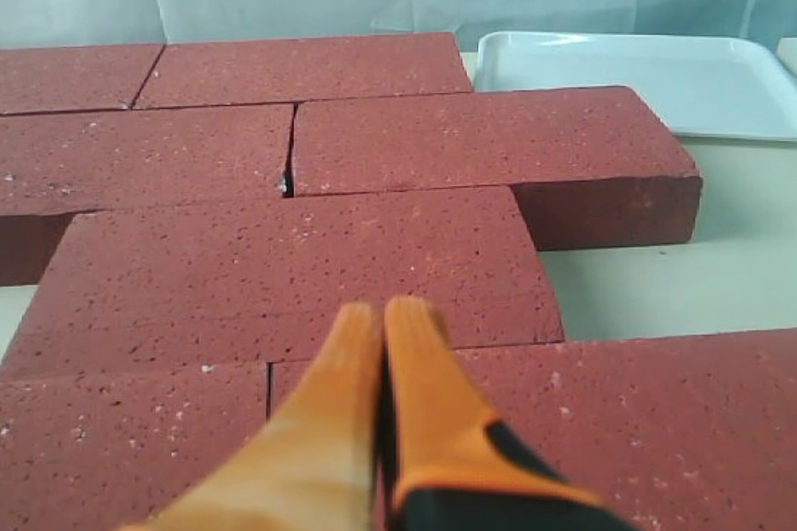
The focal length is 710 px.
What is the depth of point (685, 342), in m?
0.297
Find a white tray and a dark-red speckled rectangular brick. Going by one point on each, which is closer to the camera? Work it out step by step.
White tray: at (710, 86), depth ≈ 61.8 cm
Dark-red speckled rectangular brick: at (229, 281), depth ≈ 33.7 cm
Depths: 33.7 < 61.8
Closer: dark-red speckled rectangular brick
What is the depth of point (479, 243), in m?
0.355
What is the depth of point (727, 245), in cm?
43.1
